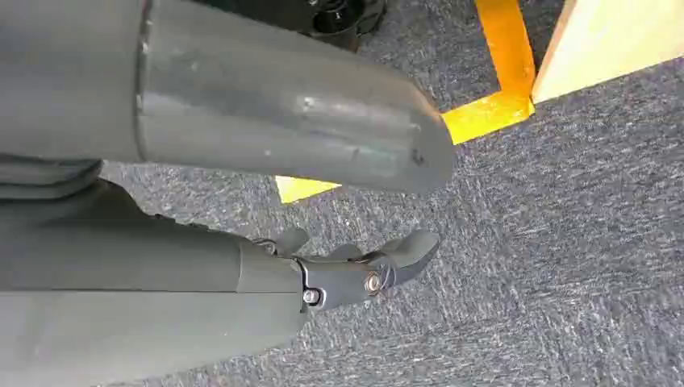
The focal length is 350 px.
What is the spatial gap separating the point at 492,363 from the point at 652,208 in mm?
365

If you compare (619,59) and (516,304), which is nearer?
(619,59)

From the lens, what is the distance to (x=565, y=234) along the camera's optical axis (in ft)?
1.90

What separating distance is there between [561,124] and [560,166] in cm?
7.0

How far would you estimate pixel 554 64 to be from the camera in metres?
0.42

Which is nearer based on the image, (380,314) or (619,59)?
(619,59)

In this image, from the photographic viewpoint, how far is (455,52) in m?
0.64

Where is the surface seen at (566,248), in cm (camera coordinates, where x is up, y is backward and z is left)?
(-8.9, -58.0, -37.6)

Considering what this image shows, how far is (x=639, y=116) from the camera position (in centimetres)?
53.8

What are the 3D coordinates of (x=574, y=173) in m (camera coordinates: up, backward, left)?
(0.037, -0.573, -0.385)

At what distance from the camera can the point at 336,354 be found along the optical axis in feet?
2.45

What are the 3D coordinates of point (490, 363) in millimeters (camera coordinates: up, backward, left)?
(-304, -628, -269)

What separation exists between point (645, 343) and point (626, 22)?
1.608 ft

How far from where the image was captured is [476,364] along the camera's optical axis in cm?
63.7

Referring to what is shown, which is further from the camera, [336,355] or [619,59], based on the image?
[336,355]

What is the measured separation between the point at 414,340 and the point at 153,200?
757 mm

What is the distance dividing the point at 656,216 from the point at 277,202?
68.7 centimetres

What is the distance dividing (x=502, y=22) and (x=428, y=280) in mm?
488

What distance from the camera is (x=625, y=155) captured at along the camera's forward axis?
0.55 metres

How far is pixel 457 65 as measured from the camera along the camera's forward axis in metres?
0.64

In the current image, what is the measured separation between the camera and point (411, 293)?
682 mm
